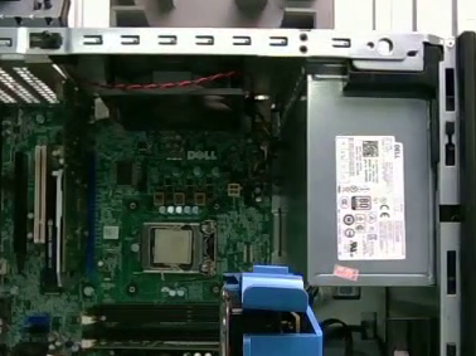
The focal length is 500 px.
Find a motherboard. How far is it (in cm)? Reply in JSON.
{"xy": [125, 223], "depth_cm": 44.5}
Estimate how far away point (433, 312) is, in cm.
31.1
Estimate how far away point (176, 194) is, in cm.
43.9
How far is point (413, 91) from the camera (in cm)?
31.0
